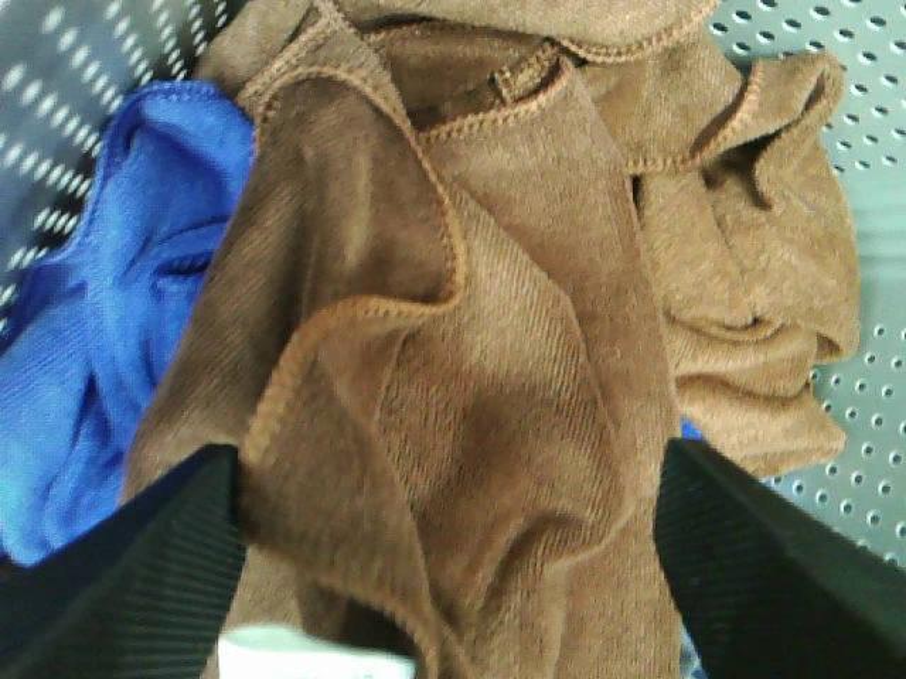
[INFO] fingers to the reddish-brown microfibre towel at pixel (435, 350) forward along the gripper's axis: 5.8 cm
